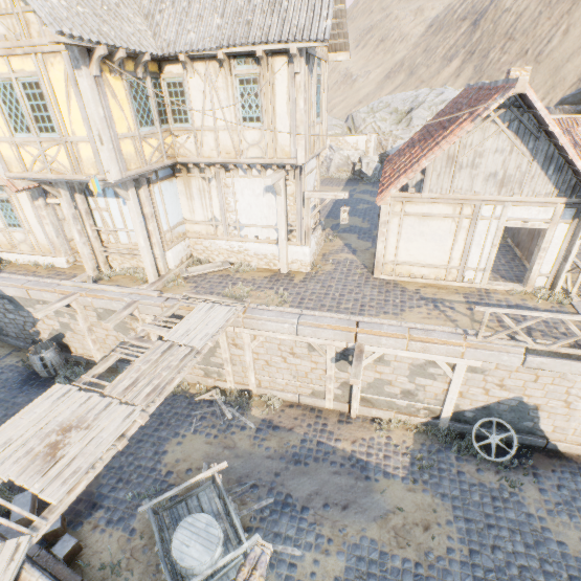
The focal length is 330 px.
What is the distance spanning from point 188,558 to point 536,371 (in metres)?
9.24

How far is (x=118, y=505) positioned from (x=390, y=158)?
1643cm

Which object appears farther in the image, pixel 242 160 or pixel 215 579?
pixel 242 160

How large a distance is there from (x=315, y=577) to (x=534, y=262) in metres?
10.9

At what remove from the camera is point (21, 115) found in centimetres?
919

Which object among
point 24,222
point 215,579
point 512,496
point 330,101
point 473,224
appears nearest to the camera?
point 215,579

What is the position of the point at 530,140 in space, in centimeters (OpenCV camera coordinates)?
(653, -406, 925)

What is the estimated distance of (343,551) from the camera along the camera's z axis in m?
7.61

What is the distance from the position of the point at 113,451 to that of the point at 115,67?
28.6 feet

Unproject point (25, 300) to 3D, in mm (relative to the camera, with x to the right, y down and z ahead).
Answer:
(-10247, 433, 13034)

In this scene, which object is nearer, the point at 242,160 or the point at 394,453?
the point at 394,453

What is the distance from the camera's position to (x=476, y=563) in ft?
24.0

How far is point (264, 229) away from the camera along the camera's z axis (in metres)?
13.0

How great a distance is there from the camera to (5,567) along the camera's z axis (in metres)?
4.63

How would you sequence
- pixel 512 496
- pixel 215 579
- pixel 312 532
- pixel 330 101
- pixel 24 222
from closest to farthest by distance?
pixel 215 579, pixel 312 532, pixel 512 496, pixel 24 222, pixel 330 101

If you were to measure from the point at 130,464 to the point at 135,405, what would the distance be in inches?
154

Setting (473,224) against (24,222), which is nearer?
(473,224)

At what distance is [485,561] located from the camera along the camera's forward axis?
7.33m

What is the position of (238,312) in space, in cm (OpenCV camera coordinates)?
(-164, 71, 1046)

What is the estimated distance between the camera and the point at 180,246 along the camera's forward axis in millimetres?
13342

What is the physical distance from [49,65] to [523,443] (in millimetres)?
16281

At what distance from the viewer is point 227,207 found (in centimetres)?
1294

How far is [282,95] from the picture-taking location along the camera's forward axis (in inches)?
397
